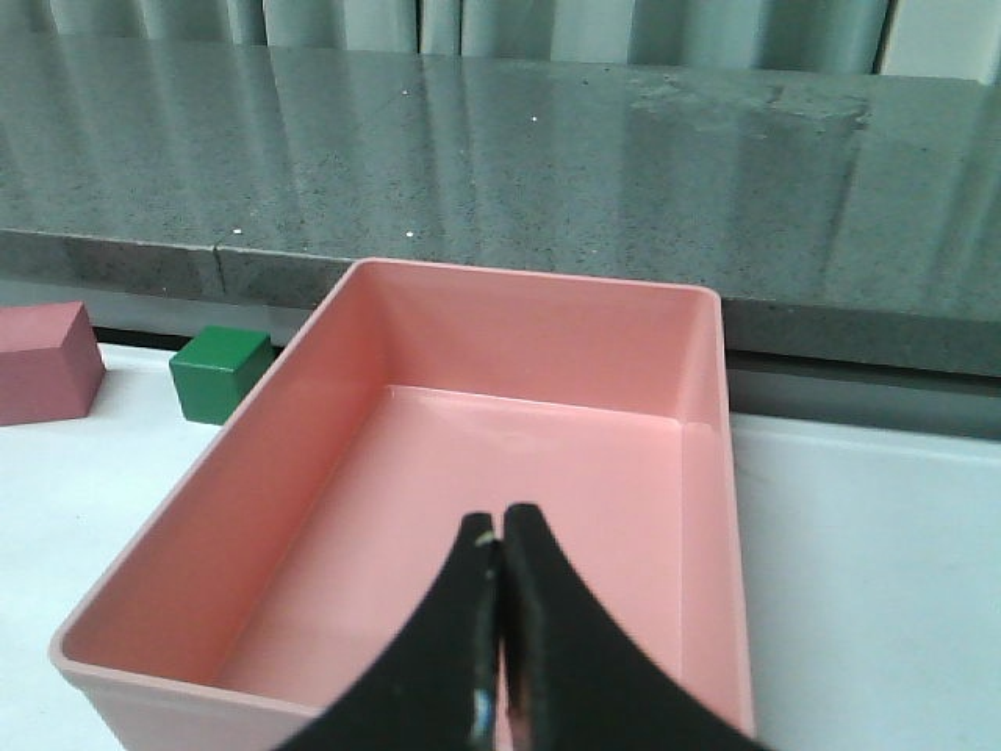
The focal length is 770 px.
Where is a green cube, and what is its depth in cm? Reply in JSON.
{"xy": [224, 360], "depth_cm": 51.0}
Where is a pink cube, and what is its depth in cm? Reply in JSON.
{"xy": [50, 359], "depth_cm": 50.7}
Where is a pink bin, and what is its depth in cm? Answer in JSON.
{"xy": [443, 391], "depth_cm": 55.8}
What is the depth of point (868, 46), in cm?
99.6
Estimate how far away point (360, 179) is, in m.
0.662
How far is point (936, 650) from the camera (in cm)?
39.1
